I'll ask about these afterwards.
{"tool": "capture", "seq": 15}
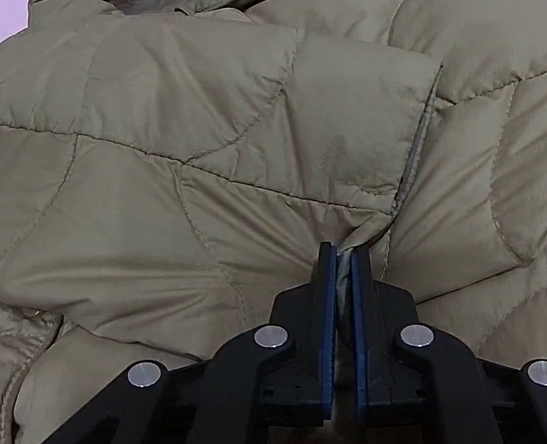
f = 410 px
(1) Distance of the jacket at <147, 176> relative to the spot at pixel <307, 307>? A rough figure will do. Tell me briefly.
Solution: I'd say 7 centimeters.
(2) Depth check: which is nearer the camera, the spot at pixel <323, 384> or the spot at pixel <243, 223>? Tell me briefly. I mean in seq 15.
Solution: It looks like the spot at pixel <323, 384> is nearer.
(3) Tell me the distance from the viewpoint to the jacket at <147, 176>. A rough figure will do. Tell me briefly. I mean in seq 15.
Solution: Somewhere near 13 centimeters.
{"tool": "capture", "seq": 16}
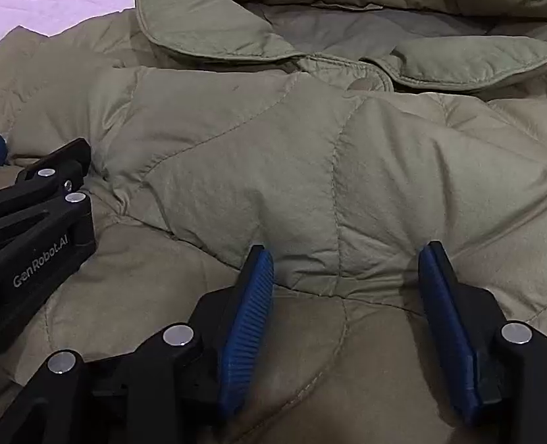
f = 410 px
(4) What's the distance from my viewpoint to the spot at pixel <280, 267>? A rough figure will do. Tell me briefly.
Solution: Estimated at 12 centimeters.
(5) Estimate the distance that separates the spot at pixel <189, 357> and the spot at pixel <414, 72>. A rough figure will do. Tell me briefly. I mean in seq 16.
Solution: Best guess: 15 centimeters.
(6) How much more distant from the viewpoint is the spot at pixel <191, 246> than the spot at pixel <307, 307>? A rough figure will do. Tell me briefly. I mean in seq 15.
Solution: 4 centimeters farther.
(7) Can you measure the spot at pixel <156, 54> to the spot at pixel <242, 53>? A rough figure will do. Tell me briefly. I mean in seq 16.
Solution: Best guess: 7 centimeters.
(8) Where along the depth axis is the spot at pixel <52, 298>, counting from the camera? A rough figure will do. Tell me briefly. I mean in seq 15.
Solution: That's 13 centimeters.
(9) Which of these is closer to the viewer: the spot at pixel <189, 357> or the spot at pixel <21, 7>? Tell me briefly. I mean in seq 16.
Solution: The spot at pixel <189, 357> is closest.
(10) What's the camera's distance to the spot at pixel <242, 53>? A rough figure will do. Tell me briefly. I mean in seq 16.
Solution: That's 18 centimeters.
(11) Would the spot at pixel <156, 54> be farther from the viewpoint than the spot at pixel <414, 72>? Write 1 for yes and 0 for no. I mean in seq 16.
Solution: 1
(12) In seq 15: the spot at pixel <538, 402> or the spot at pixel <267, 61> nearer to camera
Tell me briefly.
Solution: The spot at pixel <538, 402> is closest.
